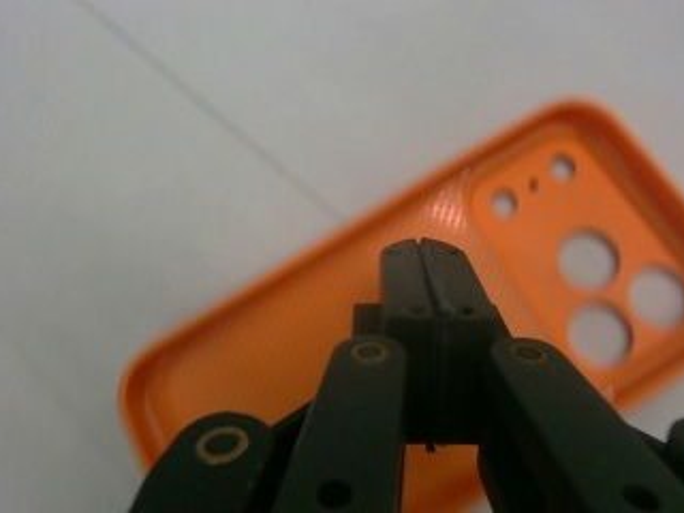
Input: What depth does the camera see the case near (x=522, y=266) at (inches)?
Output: about 5.0 inches
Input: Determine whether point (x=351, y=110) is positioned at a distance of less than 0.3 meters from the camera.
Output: yes
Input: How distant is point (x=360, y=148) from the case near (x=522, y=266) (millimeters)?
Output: about 60 millimeters
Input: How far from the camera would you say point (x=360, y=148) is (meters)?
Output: about 0.144 meters
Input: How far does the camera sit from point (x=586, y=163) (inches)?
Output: about 5.2 inches
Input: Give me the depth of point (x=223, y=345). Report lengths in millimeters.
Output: about 135 millimeters
